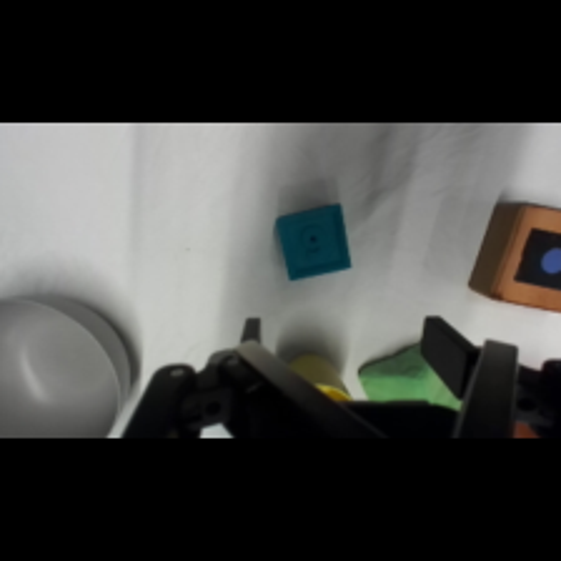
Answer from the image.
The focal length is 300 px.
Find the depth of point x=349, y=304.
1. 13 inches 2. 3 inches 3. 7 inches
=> 1
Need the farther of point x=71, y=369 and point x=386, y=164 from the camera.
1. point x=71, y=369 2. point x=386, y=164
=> 1
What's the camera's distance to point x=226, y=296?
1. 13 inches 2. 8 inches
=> 1
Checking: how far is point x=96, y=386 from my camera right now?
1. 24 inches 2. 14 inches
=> 2
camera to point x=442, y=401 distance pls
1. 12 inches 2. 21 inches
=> 1
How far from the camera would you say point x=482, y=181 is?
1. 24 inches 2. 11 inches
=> 2
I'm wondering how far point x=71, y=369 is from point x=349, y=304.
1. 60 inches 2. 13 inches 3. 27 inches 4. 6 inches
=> 2
